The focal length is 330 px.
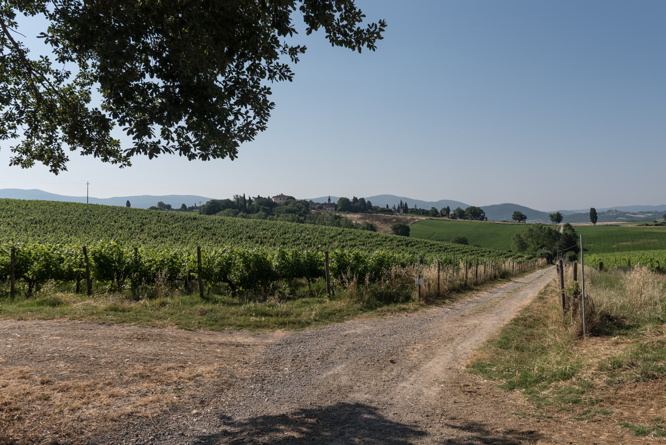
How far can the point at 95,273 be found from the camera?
12.2 meters

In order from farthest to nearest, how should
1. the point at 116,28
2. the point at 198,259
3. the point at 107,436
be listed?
the point at 198,259, the point at 116,28, the point at 107,436

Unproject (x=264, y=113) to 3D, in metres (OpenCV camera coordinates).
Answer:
(-1.33, -2.11, 6.48)

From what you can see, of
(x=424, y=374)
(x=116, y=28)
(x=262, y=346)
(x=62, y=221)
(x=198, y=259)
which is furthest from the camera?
(x=62, y=221)

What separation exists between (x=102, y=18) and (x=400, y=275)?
41.9ft

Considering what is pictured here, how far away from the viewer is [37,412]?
402 centimetres

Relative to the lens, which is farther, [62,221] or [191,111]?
[62,221]

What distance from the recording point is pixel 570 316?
26.6 ft

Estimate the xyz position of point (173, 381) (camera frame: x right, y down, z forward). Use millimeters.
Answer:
(-2509, 2496, 5258)

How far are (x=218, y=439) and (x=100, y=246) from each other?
11723 millimetres

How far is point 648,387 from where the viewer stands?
480cm

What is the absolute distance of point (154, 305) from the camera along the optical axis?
33.1ft

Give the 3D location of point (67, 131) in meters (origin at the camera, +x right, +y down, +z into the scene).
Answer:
(-5.44, -1.86, 6.85)

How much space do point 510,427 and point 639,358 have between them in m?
3.19

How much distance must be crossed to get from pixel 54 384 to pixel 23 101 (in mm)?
5568

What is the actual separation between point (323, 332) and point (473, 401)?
4421mm

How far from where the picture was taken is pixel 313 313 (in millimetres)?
9961

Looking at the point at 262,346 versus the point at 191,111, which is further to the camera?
the point at 262,346

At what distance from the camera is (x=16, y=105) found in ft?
21.3

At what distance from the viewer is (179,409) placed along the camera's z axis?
14.5ft

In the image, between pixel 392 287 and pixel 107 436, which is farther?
pixel 392 287

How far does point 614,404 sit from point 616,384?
67 centimetres

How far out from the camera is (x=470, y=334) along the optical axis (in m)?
8.99
